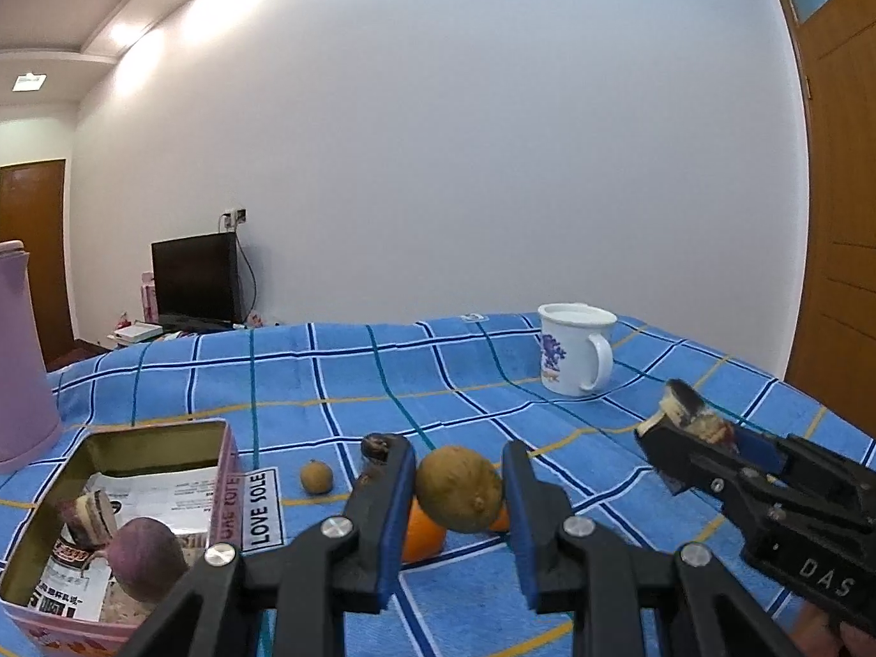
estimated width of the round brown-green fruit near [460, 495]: 2.7 centimetres
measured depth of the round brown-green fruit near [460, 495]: 10.6 centimetres
